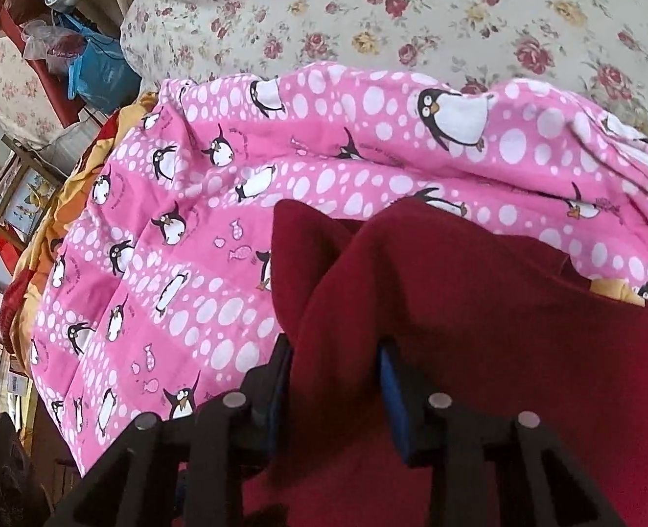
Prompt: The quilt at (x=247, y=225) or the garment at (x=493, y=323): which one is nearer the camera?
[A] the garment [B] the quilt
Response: [A]

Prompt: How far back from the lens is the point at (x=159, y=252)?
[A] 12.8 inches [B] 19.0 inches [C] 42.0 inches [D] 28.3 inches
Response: [A]

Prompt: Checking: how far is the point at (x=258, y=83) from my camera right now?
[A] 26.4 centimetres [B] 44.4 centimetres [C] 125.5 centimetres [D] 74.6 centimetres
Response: [A]

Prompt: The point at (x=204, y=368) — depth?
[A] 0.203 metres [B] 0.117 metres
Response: [A]

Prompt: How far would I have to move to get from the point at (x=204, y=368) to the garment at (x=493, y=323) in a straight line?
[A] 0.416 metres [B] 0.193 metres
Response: [B]

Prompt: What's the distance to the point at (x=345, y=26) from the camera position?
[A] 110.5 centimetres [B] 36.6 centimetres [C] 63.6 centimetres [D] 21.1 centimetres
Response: [D]

